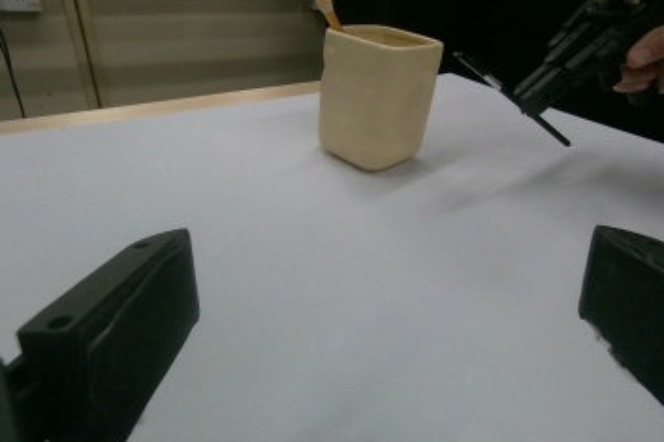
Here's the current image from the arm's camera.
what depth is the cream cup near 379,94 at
32.8cm

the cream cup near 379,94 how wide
9.7cm

